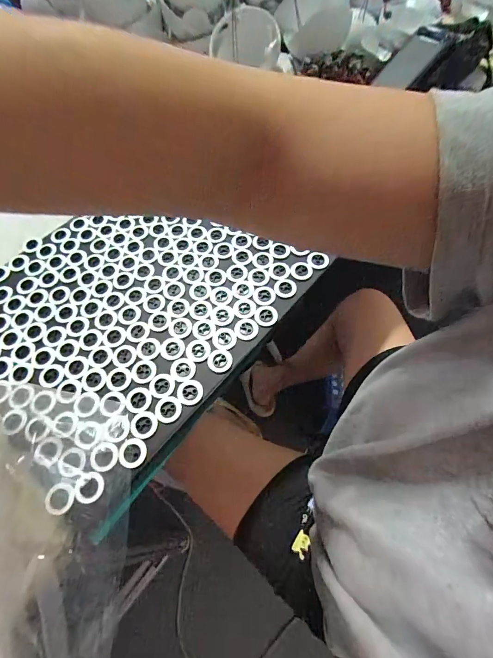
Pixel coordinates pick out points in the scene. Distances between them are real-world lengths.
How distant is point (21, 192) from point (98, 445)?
281 mm

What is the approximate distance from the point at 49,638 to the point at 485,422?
14.67 inches

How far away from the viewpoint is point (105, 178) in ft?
0.51

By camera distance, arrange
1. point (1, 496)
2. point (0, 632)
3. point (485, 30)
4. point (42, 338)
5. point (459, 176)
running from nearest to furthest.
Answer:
point (459, 176)
point (0, 632)
point (1, 496)
point (42, 338)
point (485, 30)

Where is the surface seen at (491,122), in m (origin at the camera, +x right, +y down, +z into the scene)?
(0.105, -0.088, 0.149)

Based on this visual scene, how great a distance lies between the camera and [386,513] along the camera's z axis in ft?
0.79

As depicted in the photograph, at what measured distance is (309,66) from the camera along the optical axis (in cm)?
62.8

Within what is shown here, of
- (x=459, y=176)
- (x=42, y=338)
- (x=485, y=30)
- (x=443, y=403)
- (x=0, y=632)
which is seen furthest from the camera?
(x=485, y=30)

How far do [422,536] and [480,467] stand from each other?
60mm

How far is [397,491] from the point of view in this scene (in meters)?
0.26

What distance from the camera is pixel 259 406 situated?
100.2 centimetres

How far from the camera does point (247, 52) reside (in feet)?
2.10

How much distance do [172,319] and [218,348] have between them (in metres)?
0.07

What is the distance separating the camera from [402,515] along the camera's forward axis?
0.24 meters

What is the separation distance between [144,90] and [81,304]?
0.36 meters

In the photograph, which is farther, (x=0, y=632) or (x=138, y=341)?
(x=138, y=341)

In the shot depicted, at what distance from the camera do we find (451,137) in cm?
14.9

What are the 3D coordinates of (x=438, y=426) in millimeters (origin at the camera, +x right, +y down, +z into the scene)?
(120, 61, 218)

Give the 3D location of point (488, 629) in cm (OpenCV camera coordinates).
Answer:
(9.5, 11.8, 13.7)

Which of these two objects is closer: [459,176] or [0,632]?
[459,176]

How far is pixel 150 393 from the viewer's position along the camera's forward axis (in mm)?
386

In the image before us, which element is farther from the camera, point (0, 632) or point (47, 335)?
point (47, 335)

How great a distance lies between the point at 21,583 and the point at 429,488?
13.77 inches
